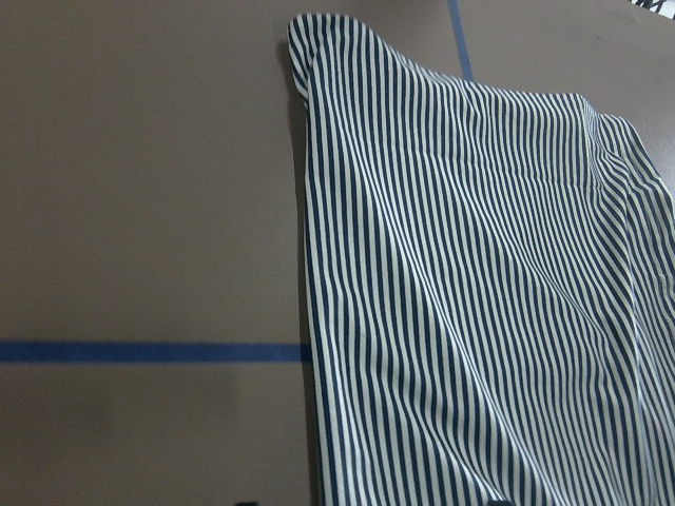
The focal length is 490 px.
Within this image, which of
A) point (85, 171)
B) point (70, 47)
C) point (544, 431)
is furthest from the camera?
point (544, 431)

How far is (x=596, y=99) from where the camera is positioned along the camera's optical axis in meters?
0.450

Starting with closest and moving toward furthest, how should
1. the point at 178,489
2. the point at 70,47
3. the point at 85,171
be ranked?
1. the point at 178,489
2. the point at 85,171
3. the point at 70,47

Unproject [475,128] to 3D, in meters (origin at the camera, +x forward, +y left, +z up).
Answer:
(0.358, -0.100, 0.093)

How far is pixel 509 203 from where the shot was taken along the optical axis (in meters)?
0.353

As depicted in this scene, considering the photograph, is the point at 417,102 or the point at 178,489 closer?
the point at 178,489

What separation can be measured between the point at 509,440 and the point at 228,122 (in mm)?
241

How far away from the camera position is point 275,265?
26.5 cm

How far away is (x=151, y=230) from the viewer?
0.808ft

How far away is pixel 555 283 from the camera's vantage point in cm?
34.6

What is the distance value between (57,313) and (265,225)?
109mm

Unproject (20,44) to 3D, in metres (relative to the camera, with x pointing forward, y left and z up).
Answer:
(0.254, 0.166, 0.110)

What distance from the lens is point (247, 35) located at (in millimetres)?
316

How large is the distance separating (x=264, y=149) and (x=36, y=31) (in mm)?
134

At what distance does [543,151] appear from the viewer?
382 millimetres

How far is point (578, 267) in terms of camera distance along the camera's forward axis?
36.1cm

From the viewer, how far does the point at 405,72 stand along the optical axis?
1.101 feet

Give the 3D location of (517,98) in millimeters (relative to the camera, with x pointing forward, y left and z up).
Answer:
(386, -141, 124)

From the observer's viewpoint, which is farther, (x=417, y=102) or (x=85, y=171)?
(x=417, y=102)

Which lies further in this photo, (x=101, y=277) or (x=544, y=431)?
(x=544, y=431)

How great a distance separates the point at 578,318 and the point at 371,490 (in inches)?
7.38

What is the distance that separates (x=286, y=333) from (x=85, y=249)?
0.104 m

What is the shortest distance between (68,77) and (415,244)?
0.212m
